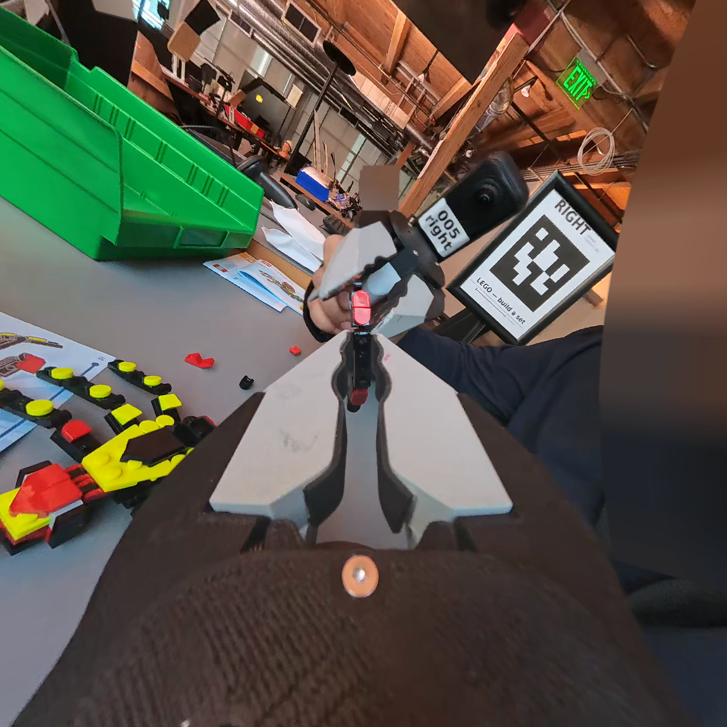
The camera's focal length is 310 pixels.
**Depth to point (508, 184), please. Give it in mm.**
210 mm

**the depth at point (500, 308), in mm?**
730 mm

**Find the real distance, not the image one, between point (508, 184) and point (242, 337). Give it in mm.**
249 mm

